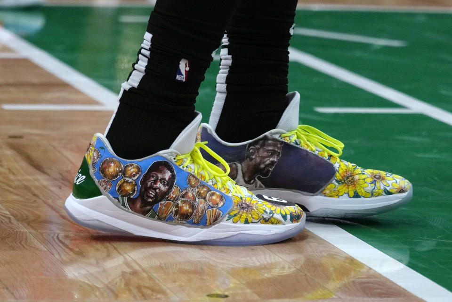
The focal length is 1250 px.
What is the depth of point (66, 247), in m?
1.615
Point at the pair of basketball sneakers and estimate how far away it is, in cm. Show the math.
Position in the image: (225, 187)
Opposite edges: (67, 198), (406, 180)
Apparent size = √((406 − 67)² + (198 − 180)²) = 339 px
True size ≈ 45.3 cm
Depth = focal length × true size ÷ apparent size = 1250 × 45.3 ÷ 339 = 167.0 cm
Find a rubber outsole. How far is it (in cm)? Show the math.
Position in the image: (172, 231)
Opposite edges: (66, 211), (302, 230)
Apparent size = √((302 − 66)² + (230 − 211)²) = 237 px
True size ≈ 31.1 cm
Depth = focal length × true size ÷ apparent size = 1250 × 31.1 ÷ 237 = 164.0 cm
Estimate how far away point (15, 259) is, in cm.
156.2
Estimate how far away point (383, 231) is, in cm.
175.5
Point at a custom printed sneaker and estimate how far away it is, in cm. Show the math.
Position in the image: (175, 197)
Opposite edges: (74, 180), (303, 221)
Apparent size = √((303 − 74)² + (221 − 180)²) = 233 px
True size ≈ 30.6 cm
Depth = focal length × true size ÷ apparent size = 1250 × 30.6 ÷ 233 = 164.2 cm
